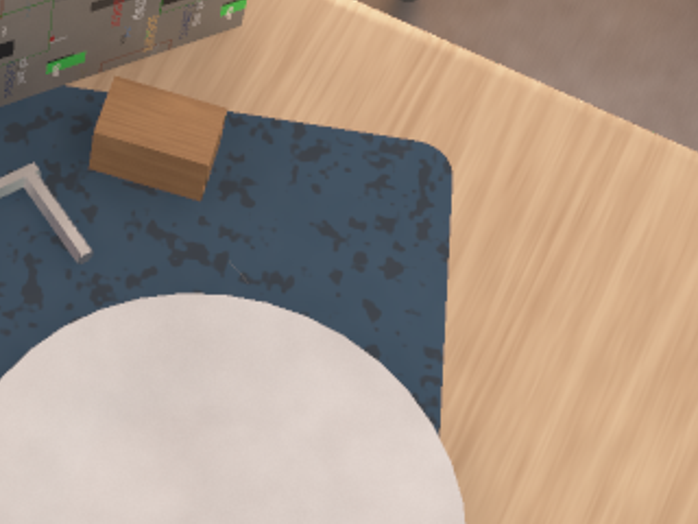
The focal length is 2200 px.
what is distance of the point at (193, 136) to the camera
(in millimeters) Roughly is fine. Approximately 909 millimeters.
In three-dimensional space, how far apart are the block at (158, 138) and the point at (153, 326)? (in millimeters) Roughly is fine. Approximately 84 millimeters.
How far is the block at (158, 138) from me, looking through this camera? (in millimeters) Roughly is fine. Approximately 905 millimeters.
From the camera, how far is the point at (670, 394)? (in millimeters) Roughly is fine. Approximately 918 millimeters.
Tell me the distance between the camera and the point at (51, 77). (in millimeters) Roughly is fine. Approximately 933 millimeters.
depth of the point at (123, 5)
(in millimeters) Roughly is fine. Approximately 916 millimeters.
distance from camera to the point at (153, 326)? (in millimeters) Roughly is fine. Approximately 871 millimeters.
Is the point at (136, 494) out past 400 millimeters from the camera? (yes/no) Yes.
